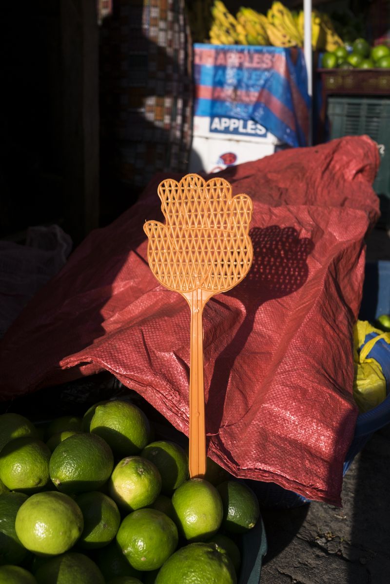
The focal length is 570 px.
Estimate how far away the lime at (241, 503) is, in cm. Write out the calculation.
Edges: (238, 481), (238, 533)
True span: about 5.0 cm
Span in pixels = 533 - 481 = 52 px
Distance from the camera = focal length * true span / span in pixels = 570 * 5.0 / 52 = 54.8 cm
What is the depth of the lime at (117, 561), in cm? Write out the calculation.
Edges: (111, 543), (140, 579)
True span: about 4.9 cm
Span in pixels = sqrt((140 - 111)^2 + (579 - 543)^2) = 46 px
Distance from the camera = focal length * true span / span in pixels = 570 * 4.9 / 46 = 60.7 cm
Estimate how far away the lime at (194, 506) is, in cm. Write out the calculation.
Edges: (194, 478), (194, 540)
True span: about 6.3 cm
Span in pixels = 540 - 478 = 62 px
Distance from the camera = focal length * true span / span in pixels = 570 * 6.3 / 62 = 57.9 cm
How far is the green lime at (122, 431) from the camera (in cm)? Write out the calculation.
Edges: (88, 428), (149, 428)
True span: about 6.6 cm
Span in pixels = 149 - 88 = 61 px
Distance from the camera = focal length * true span / span in pixels = 570 * 6.6 / 61 = 61.7 cm
